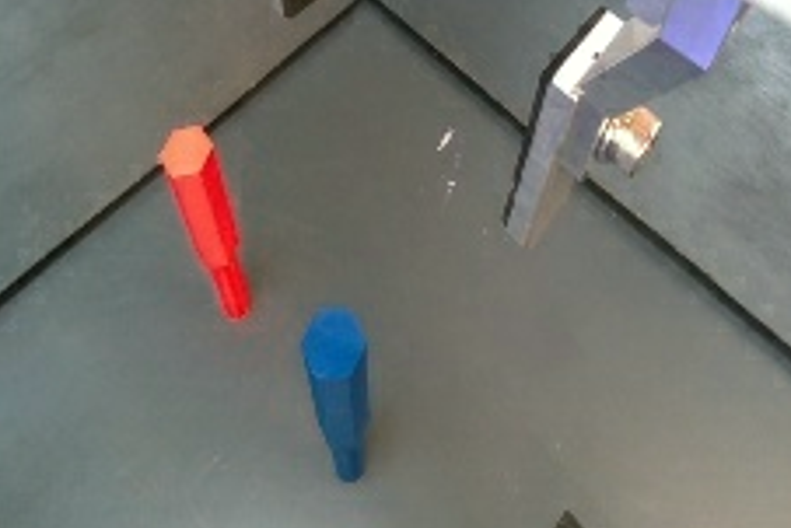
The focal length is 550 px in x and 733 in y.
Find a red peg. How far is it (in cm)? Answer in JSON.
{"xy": [190, 159], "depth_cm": 23.1}
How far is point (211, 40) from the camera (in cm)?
36.8
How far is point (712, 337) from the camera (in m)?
0.298
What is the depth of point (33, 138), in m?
0.315
